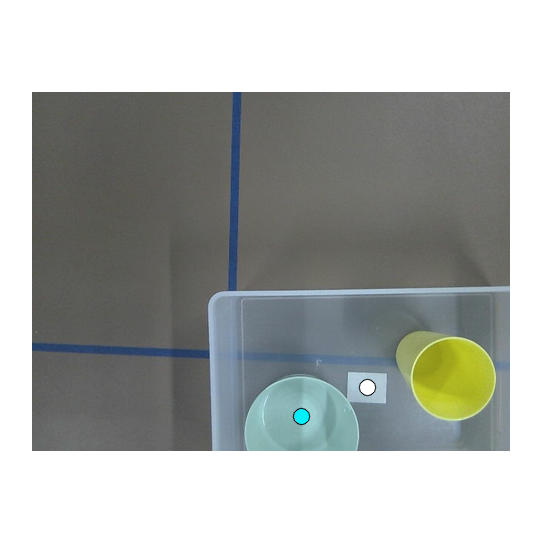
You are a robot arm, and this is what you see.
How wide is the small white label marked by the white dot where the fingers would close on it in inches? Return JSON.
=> {"estimate_in": 1.8}
